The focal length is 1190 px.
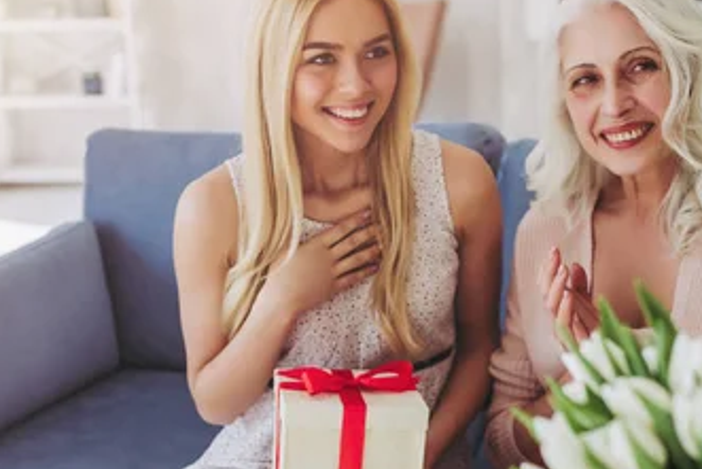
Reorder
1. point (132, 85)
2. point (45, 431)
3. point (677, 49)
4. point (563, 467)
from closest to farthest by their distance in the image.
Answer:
point (563, 467) < point (677, 49) < point (45, 431) < point (132, 85)

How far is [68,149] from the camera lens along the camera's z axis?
5.86 metres

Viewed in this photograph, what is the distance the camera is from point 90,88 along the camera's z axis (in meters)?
5.44

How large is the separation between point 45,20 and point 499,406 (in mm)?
4048

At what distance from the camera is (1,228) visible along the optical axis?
4753 mm

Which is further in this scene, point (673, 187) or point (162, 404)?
point (162, 404)

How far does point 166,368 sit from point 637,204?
1093mm

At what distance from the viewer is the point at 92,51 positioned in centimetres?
565

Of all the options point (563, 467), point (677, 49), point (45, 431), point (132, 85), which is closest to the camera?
point (563, 467)

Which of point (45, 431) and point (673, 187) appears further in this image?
point (45, 431)

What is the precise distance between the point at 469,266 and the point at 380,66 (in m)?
0.34

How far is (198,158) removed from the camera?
238 cm

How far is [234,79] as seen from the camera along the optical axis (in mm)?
5656

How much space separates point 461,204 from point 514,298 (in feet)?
0.55

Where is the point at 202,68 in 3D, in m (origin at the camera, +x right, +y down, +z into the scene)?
(-0.69, -0.77, 5.67)

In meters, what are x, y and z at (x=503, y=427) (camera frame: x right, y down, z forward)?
(0.23, 0.29, 1.76)

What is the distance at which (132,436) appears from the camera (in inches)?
84.1

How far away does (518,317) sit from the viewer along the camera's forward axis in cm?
179

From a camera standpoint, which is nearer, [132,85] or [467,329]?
[467,329]

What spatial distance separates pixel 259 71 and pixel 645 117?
55cm

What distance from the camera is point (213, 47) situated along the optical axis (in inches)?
222

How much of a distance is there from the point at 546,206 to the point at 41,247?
102 cm

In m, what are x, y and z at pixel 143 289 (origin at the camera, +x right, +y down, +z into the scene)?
(-0.41, 0.11, 2.39)
